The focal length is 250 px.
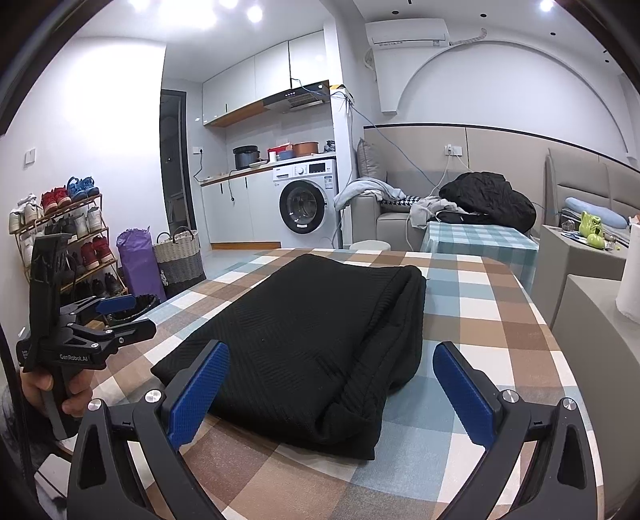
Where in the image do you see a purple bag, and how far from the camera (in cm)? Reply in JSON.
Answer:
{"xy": [137, 264], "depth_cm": 132.7}

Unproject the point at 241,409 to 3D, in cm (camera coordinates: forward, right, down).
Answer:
(16.7, -7.1, 10.7)

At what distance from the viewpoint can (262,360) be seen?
22.7cm

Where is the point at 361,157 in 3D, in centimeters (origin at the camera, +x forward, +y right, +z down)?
(217.5, 31.0, -116.6)

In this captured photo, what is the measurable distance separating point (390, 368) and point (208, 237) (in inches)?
137.50

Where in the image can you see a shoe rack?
(81,237)

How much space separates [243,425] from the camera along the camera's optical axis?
17.4 cm

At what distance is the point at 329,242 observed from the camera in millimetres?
2381

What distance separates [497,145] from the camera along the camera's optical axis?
1.984m

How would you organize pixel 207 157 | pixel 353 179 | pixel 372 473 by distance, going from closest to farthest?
pixel 372 473, pixel 353 179, pixel 207 157

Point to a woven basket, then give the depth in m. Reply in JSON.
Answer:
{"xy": [179, 258], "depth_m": 1.507}

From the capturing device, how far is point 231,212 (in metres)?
2.837

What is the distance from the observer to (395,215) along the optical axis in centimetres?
188.3

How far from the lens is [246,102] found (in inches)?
99.28

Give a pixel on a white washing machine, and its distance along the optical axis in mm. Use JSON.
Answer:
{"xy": [305, 202], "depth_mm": 2375}

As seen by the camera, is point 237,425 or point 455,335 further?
point 455,335

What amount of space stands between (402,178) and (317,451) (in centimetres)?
294.4

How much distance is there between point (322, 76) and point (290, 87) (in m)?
0.427

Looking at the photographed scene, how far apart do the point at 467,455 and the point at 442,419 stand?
45mm

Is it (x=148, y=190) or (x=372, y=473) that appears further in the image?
(x=148, y=190)

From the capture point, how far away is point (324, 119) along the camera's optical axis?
254.9 cm
